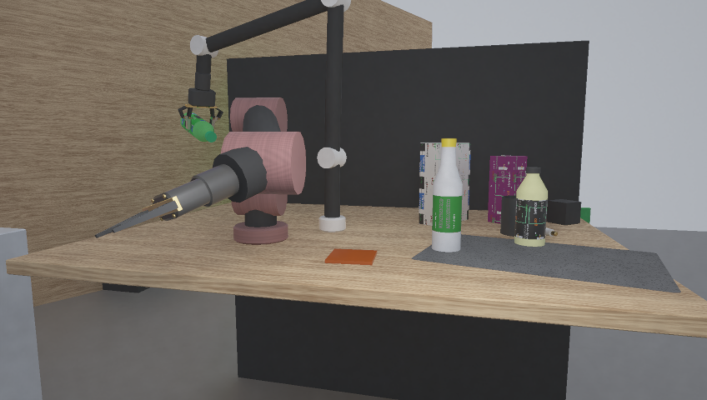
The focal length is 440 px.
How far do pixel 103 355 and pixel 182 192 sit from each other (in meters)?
1.830

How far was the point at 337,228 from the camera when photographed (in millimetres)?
1111

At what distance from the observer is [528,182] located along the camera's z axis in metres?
0.960

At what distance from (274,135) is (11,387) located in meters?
1.529

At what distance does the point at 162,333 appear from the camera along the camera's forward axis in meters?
2.196

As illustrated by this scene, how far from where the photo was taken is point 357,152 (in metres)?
1.553

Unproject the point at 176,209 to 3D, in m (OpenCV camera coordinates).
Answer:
(-0.207, 0.011, 0.517)

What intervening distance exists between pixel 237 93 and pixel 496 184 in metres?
0.984

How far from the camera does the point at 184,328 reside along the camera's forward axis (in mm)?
2255

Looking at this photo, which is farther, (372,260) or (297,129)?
(297,129)

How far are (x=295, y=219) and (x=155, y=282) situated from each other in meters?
0.559

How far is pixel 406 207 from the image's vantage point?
1.530 m

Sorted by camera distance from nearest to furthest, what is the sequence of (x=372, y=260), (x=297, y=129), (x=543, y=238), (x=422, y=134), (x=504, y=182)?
1. (x=372, y=260)
2. (x=543, y=238)
3. (x=504, y=182)
4. (x=422, y=134)
5. (x=297, y=129)

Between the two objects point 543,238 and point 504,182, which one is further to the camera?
point 504,182

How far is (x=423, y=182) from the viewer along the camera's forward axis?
1204mm

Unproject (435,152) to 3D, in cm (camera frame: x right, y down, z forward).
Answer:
(21.6, -12.4, 116.7)

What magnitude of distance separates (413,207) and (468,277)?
79.7 centimetres

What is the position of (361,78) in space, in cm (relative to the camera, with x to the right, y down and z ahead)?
(2.7, -41.5, 151.8)

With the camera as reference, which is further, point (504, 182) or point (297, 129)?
point (297, 129)

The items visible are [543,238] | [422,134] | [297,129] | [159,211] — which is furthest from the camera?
[297,129]

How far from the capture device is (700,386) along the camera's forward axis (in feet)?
5.652

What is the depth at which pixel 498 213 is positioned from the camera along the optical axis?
122.9 cm

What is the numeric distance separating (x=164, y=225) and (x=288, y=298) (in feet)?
2.118
